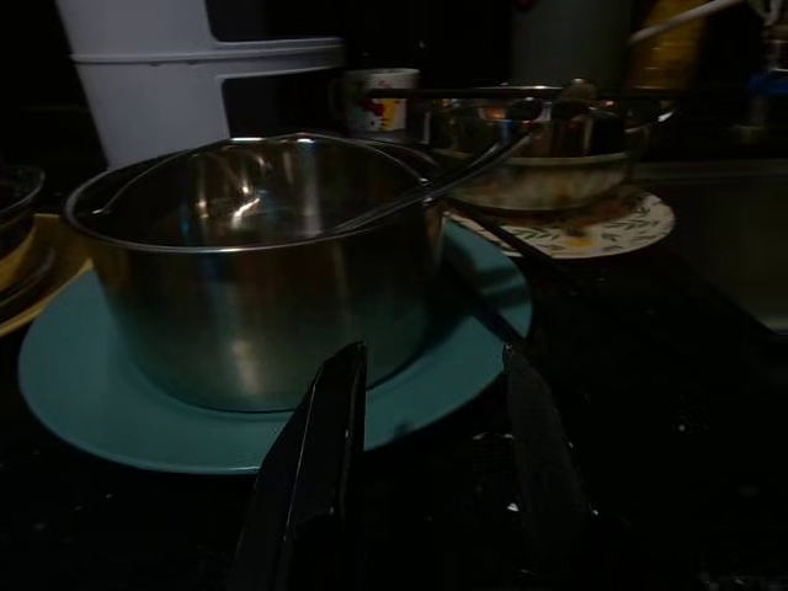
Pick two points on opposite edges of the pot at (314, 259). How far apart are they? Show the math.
True span ≈ 12.1 cm
Opposite edges: (113, 313), (441, 226)
Span in pixels = sqrt((441 - 113)^2 + (313 - 226)^2) = 339 px
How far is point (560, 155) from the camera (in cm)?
31.1
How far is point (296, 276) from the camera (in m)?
0.157
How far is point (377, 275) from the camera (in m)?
0.171
